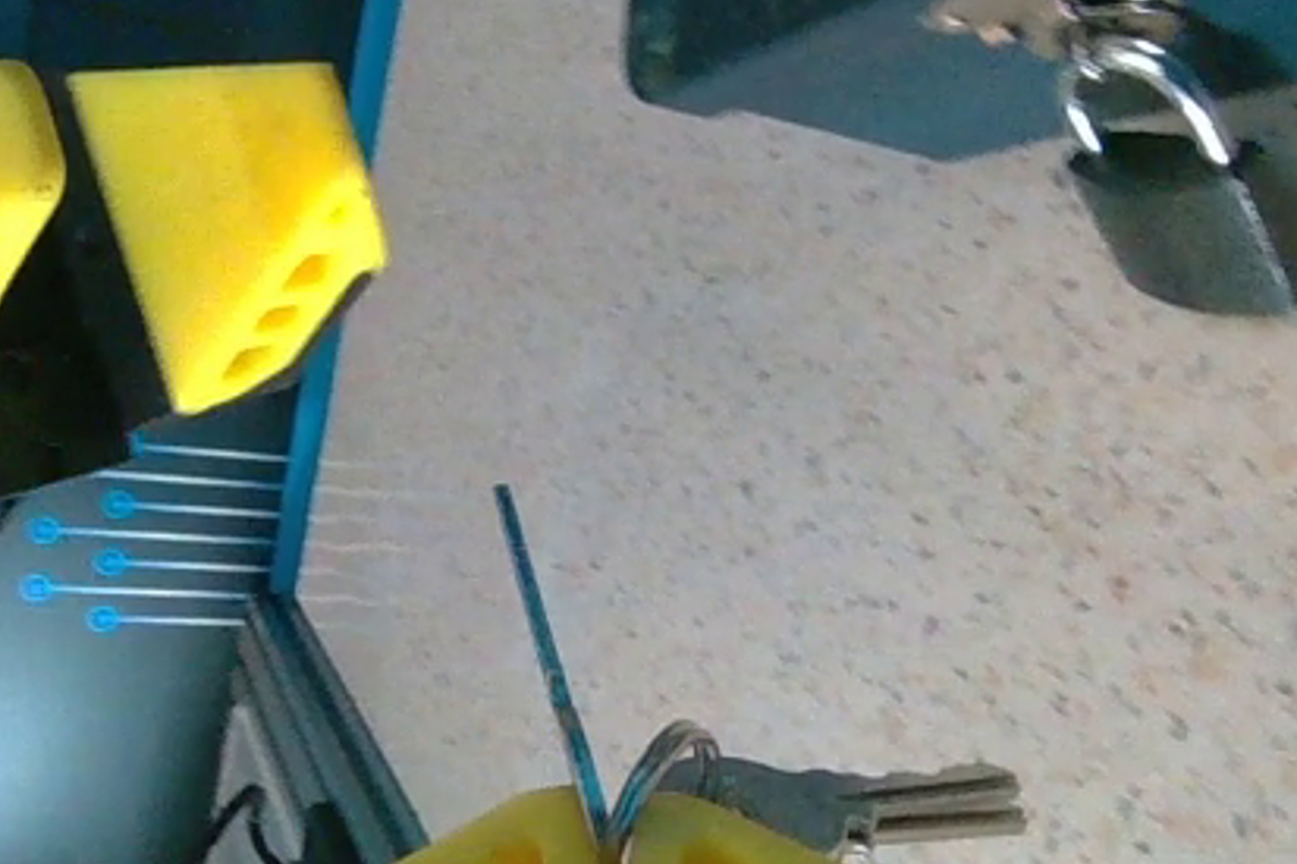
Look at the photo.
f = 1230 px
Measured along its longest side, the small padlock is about 4.9 centimeters.
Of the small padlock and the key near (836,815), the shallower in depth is the key.
